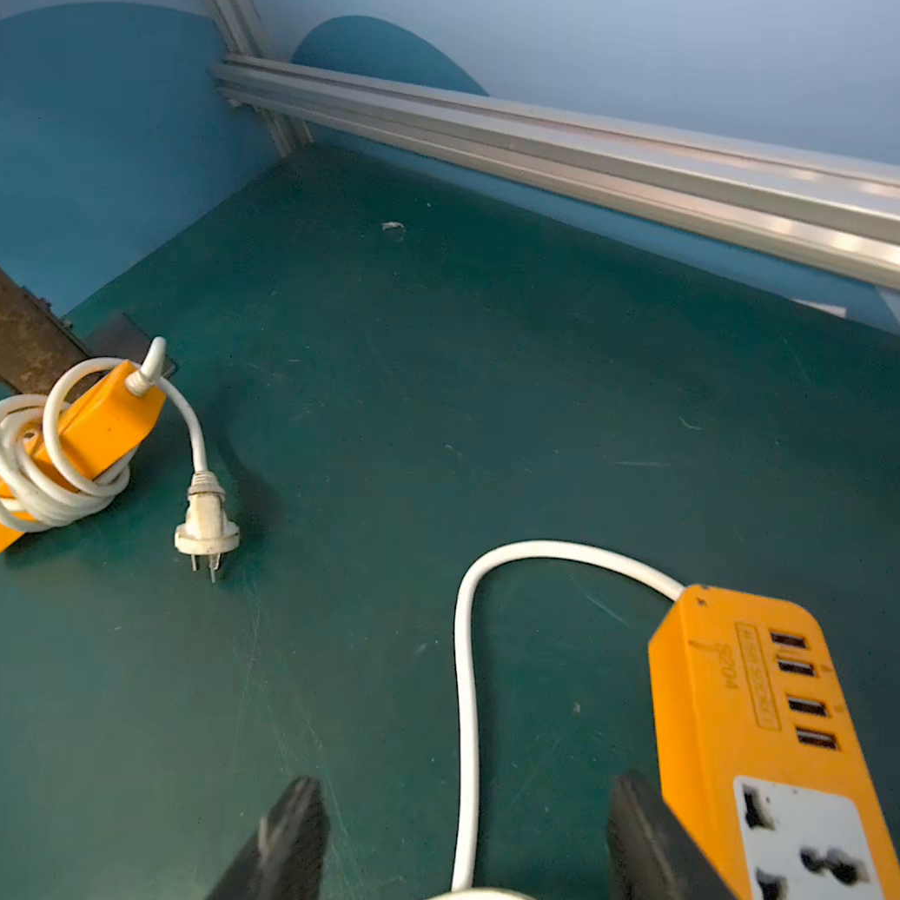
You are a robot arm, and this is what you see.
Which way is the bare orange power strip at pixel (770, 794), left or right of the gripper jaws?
Right.
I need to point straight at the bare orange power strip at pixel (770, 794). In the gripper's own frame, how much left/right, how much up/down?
Right by 0.080 m / down by 0.045 m.
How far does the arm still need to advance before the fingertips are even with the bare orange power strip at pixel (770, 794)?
Around 0.040 m.
